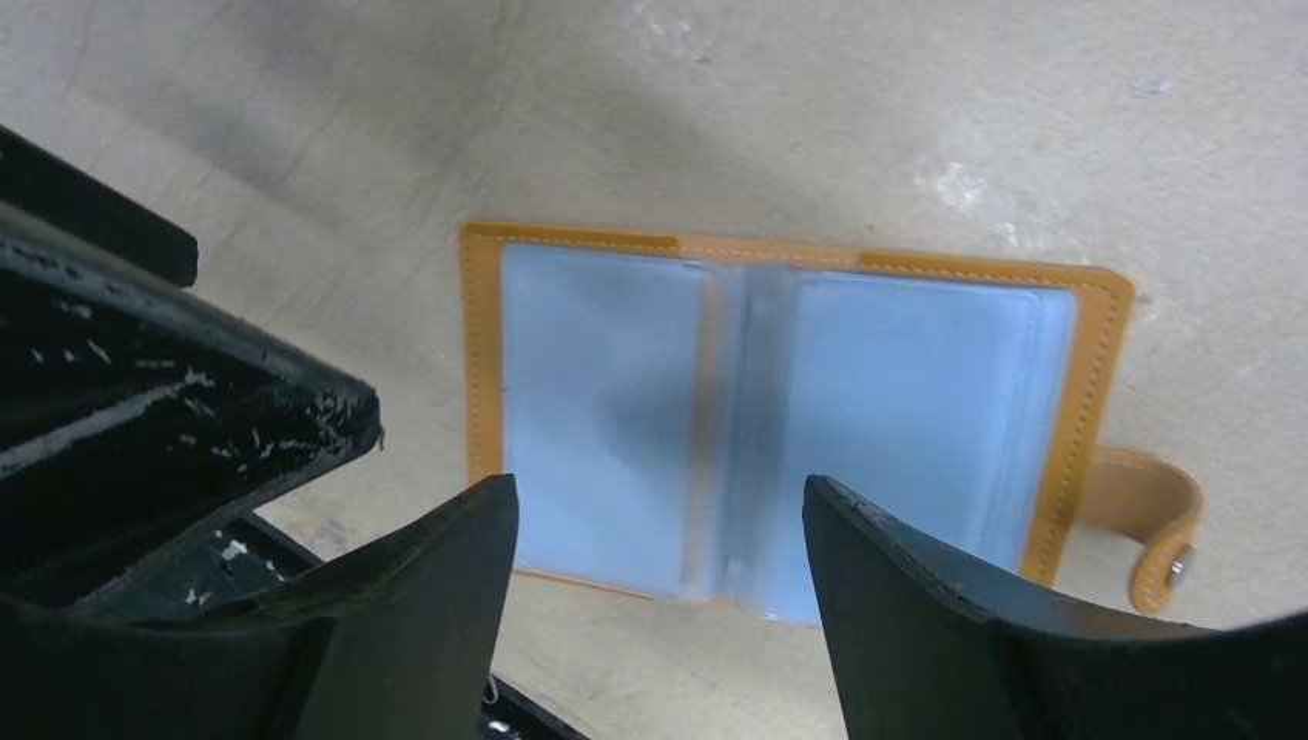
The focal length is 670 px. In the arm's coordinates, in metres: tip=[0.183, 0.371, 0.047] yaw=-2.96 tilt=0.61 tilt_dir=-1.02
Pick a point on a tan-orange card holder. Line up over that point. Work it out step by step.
Tan-orange card holder: at (701, 369)
Spot straight below the gripper: (683, 456)
Offset right in the picture ≈ 0.004 m
Offset up in the picture ≈ 0.024 m
Picture right, in the arm's axes = (cos(yaw), sin(yaw)) = (cos(-2.96), sin(-2.96)) = (-0.984, -0.181)
Picture up, in the arm's axes = (-sin(yaw), cos(yaw)) = (0.181, -0.984)
Move = offset right · picture right + offset up · picture up = 0.004 · (-0.984, -0.181) + 0.024 · (0.181, -0.984) = (0.000, -0.024) m
Goal = tip + move = (0.183, 0.371) + (0.000, -0.024) = (0.183, 0.347) m
Length of the move = √(0.000² + (-0.024)²) = 0.024 m
Lined up before moving (within 0.02 m)? 0.024 ≥ 0.02, so no
